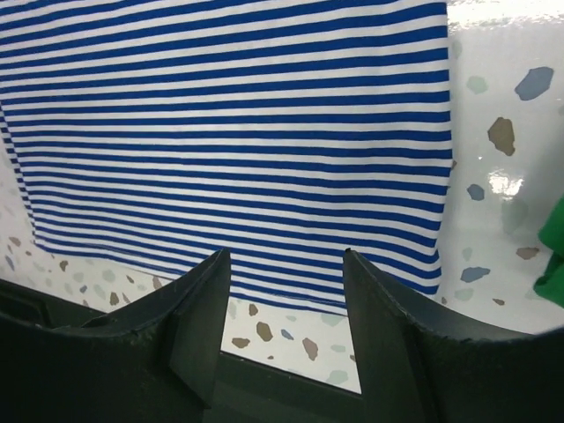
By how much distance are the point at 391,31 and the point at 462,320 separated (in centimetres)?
15.4

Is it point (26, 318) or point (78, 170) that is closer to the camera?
point (78, 170)

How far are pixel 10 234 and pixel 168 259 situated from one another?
242 millimetres

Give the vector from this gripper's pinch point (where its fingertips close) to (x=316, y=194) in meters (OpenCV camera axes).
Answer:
(0.019, -0.032, 0.073)

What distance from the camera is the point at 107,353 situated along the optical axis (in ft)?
0.160

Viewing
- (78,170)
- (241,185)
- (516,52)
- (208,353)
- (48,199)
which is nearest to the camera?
(208,353)

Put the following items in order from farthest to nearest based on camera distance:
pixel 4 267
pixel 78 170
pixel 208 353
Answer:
pixel 4 267
pixel 78 170
pixel 208 353

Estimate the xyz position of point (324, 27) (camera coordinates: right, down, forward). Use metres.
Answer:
(0.019, -0.102, 0.186)

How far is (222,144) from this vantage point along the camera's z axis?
23.8 centimetres

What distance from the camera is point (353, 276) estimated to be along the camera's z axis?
12.4 cm

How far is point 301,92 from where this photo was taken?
20.4 cm

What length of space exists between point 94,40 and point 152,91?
61 mm

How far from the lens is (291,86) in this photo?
205mm

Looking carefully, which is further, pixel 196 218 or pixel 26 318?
pixel 26 318

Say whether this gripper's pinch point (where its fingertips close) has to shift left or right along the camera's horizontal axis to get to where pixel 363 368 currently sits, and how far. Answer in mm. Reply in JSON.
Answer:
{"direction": "right", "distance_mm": 25}

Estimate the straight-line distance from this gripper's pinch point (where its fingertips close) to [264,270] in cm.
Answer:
11.6

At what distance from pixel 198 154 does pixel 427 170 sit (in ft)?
0.507

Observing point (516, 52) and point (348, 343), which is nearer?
point (516, 52)

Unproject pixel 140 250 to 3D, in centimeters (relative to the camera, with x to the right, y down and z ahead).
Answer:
(-13.4, 3.0, 31.2)

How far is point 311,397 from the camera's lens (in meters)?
0.284

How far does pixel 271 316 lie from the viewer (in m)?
0.275

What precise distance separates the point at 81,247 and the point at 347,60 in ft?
1.026

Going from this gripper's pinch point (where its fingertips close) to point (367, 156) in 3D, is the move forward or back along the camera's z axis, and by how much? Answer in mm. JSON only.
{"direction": "forward", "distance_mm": 52}

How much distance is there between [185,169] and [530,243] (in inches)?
8.85

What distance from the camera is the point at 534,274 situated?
0.186 m

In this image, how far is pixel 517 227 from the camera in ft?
0.596

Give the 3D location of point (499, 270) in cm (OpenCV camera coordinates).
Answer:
(11.8, 3.0, 19.3)
